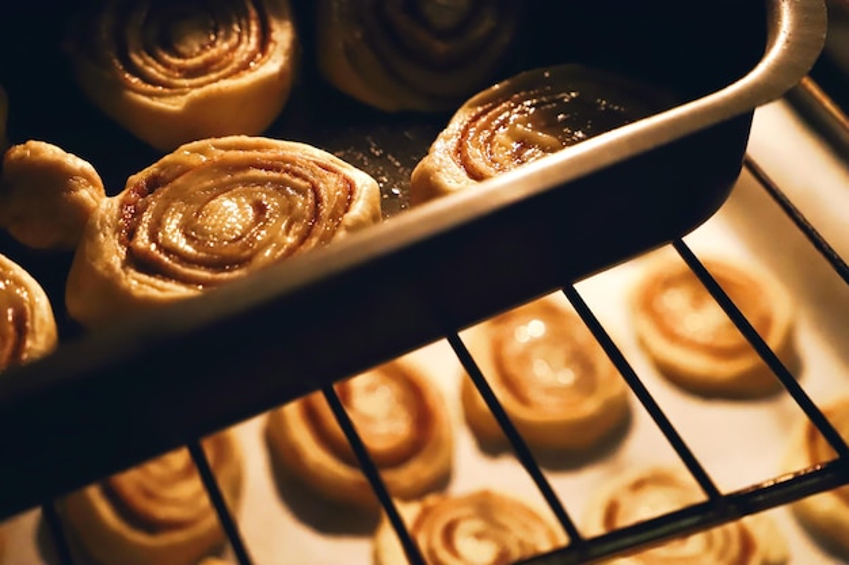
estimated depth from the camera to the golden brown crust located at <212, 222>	41.9 centimeters.
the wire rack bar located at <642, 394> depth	36.5 centimeters.
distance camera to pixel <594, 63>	46.7 centimeters.
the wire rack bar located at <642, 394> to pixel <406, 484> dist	9.8 centimeters.
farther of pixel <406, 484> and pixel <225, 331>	Pixel <406, 484>.
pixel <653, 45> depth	44.5 centimeters.
